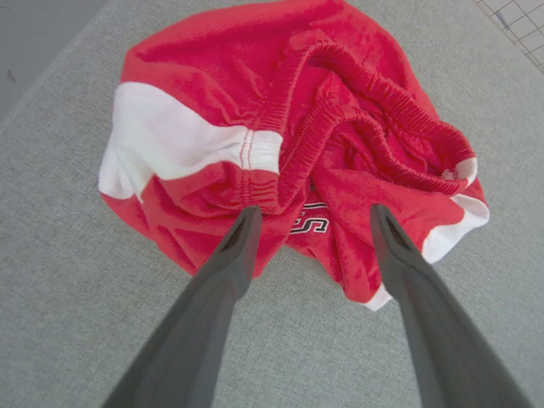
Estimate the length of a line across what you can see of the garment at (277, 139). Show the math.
Actual size ≈ 20.2 cm
Opposite edges: (113, 107), (476, 178)
Apparent size = √((476 - 113)² + (178 - 107)²) = 370 px
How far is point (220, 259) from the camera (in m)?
0.083
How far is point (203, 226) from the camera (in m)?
0.129
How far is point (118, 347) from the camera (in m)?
0.153
